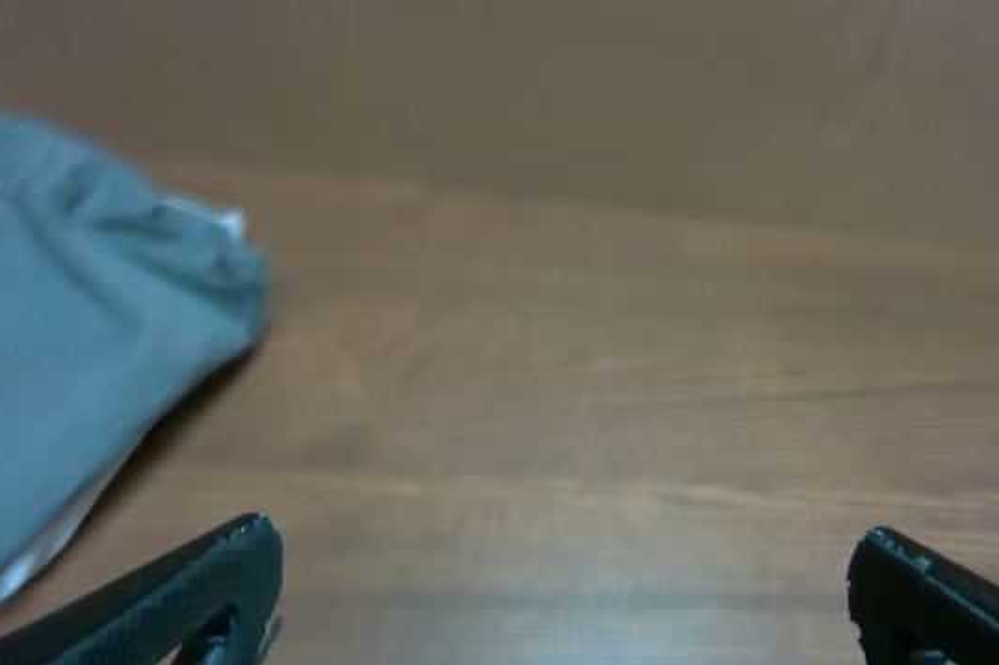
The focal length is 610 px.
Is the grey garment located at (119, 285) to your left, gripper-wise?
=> Yes
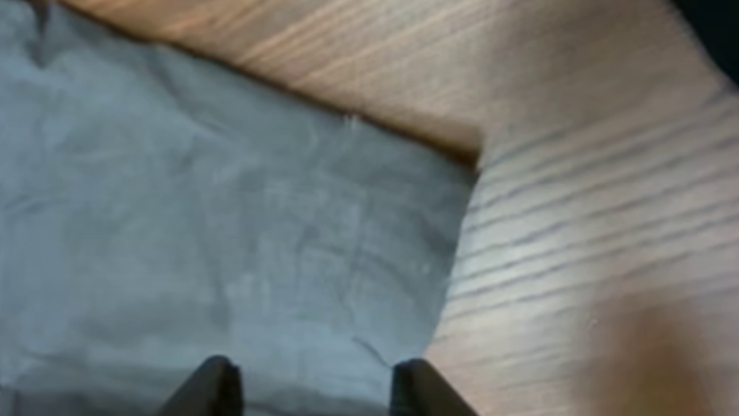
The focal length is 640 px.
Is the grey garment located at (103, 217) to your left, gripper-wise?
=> Yes
